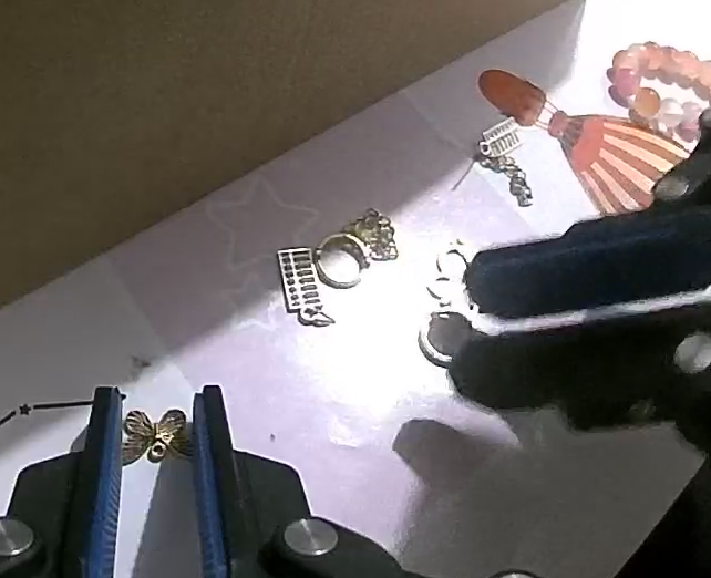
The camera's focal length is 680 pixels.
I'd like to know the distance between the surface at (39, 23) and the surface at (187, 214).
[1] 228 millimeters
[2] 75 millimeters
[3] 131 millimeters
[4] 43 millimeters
[2]
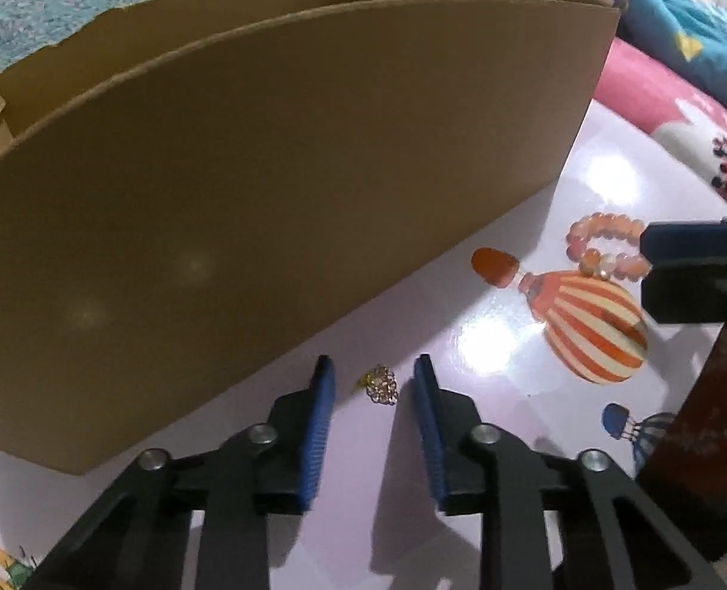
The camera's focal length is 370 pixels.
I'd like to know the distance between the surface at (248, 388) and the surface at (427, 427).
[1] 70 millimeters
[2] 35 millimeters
[1]
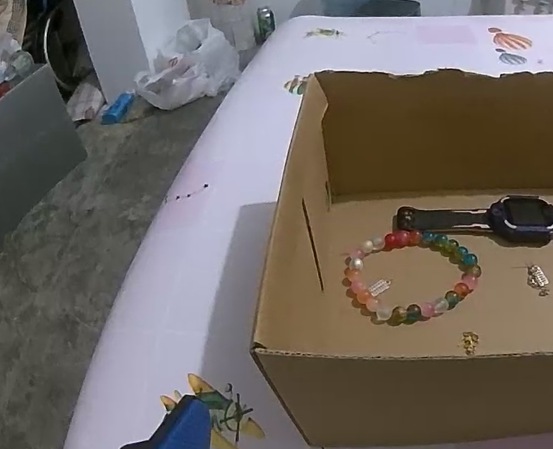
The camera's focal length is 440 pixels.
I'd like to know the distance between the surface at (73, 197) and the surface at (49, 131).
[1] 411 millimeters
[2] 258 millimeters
[2]
